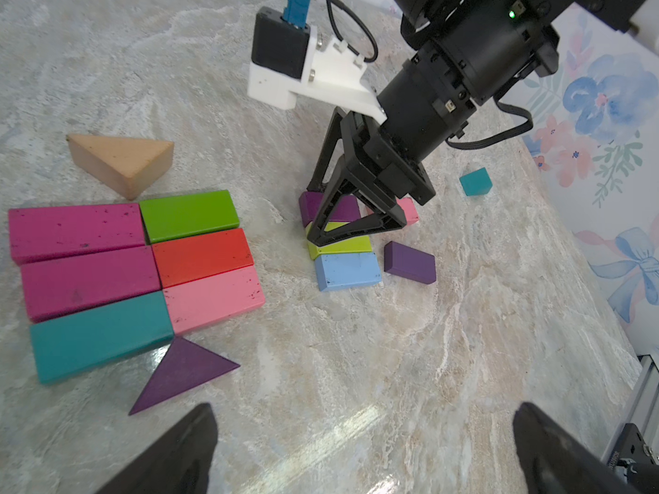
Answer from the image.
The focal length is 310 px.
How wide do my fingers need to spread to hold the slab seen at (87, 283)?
roughly 0.030 meters
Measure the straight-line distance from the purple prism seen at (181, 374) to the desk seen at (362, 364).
roughly 0.141 meters
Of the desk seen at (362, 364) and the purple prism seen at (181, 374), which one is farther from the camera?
the desk
